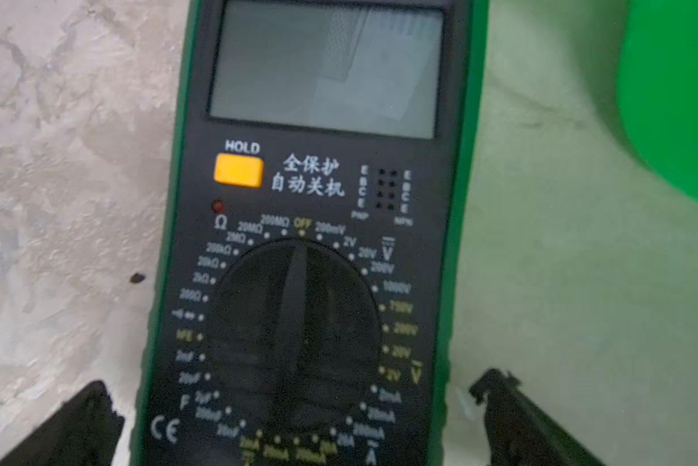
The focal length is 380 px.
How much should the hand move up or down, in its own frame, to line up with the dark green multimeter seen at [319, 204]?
up: 39 mm
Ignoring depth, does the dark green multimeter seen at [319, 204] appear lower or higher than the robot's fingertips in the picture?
higher
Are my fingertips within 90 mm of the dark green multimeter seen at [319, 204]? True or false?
true
